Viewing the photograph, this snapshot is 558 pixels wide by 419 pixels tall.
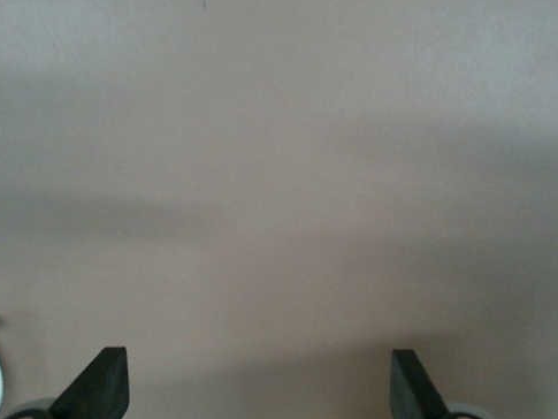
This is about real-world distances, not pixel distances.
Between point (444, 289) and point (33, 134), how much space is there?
1.144 feet

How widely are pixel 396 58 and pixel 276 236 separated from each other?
16.2 cm

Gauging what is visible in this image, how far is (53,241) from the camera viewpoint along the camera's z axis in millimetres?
357

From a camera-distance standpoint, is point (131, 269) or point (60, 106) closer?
point (60, 106)

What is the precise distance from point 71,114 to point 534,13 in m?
0.34

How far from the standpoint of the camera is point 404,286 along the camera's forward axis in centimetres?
37.4

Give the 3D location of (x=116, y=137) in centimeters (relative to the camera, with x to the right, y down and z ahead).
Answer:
(-12.1, -5.4, 33.4)

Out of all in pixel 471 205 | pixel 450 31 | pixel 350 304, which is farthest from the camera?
pixel 350 304

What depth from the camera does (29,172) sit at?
0.34 m

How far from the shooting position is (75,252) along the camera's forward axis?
360mm

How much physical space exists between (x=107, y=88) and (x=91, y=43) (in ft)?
0.10

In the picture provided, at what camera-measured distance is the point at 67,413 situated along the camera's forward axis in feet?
0.38

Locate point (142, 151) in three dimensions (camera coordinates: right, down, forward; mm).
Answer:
(-103, -44, 337)

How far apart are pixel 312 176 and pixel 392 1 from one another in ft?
0.45

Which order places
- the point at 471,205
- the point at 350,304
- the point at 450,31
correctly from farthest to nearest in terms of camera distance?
the point at 350,304 > the point at 471,205 > the point at 450,31

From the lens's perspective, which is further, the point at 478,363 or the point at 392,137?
the point at 478,363

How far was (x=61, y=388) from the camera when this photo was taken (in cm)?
39.7

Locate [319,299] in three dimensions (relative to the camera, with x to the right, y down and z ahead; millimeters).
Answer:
(34, 76, 376)

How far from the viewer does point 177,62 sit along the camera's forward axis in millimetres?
320

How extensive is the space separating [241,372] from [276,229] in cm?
13.7

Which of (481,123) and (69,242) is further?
(69,242)

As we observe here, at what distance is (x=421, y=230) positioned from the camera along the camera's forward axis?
36.0 centimetres

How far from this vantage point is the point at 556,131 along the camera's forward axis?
0.34 m
